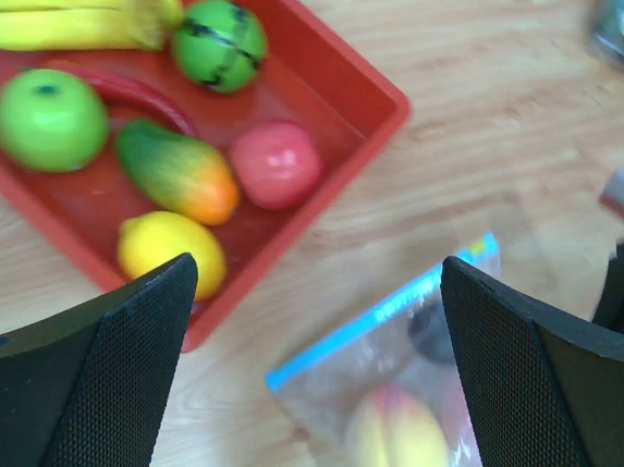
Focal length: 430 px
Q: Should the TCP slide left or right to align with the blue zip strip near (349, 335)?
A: right
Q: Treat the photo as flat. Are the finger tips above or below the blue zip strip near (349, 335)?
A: above
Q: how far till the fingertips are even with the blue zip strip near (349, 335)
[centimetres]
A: 7.8
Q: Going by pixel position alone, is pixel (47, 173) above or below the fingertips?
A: above
